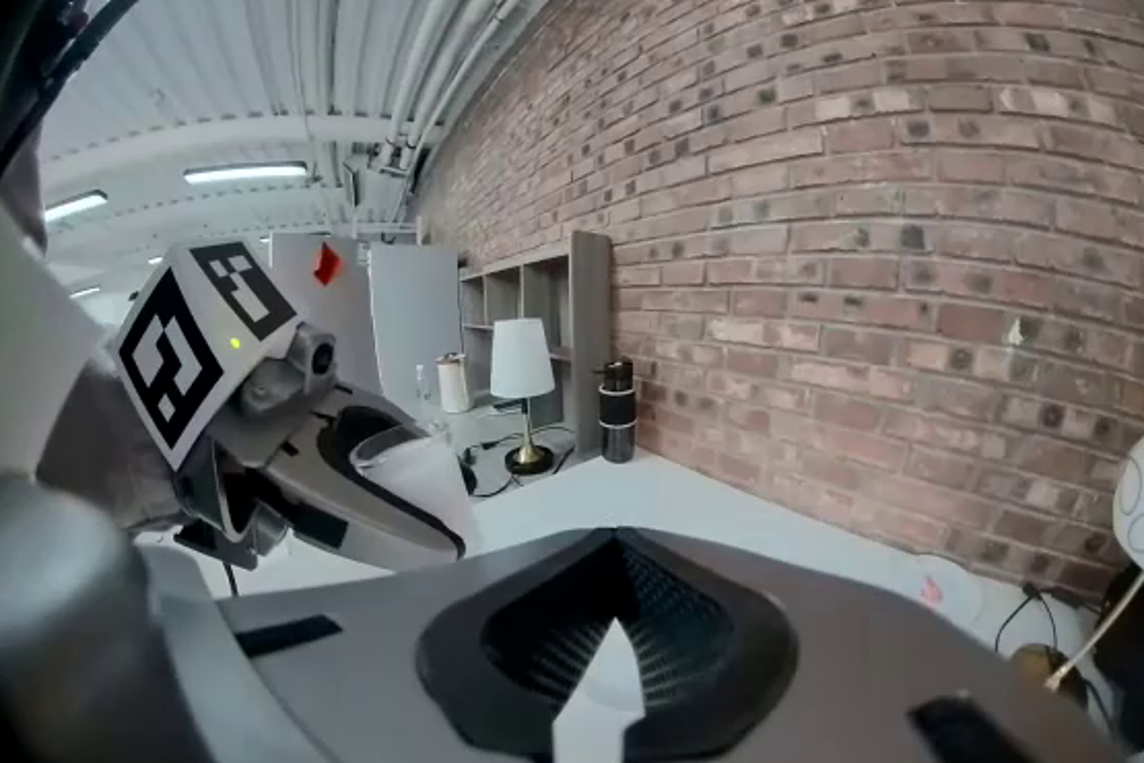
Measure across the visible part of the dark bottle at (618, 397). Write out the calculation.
True span ≈ 25.2 cm
Edge pixels: (618, 359), (618, 460)
Span in the image = 460 − 359 = 101 px
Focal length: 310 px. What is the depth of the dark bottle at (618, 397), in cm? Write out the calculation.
Depth = focal length × true span / span in the image = 310 × 25.2 / 101 = 77.3 cm
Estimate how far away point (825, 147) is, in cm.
39.6
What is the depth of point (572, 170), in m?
0.876
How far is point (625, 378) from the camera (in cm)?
72.9
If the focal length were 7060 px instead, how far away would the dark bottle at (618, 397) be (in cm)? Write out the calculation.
Depth = focal length × true span / span in the image = 7060 × 25.2 / 101 = 1761.5 cm
